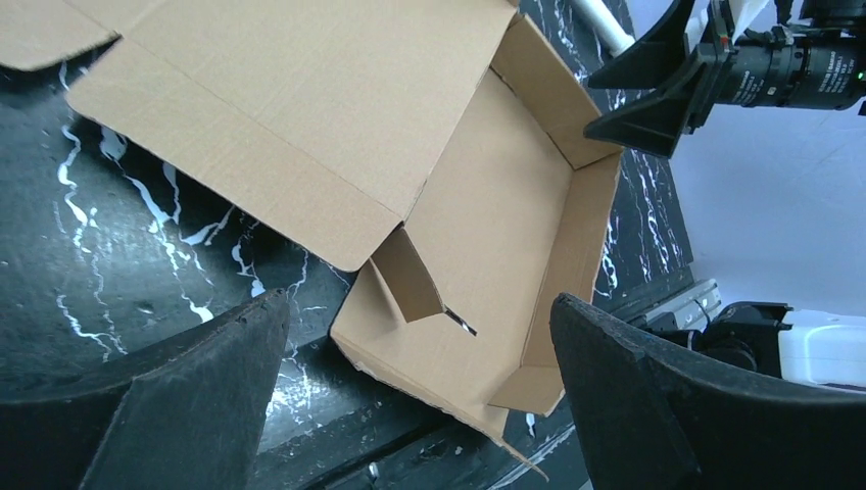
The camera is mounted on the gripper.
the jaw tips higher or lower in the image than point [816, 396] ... Higher.
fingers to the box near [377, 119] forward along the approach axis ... 17 cm.
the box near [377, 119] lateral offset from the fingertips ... Left: 3 cm.
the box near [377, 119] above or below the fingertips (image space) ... Above.
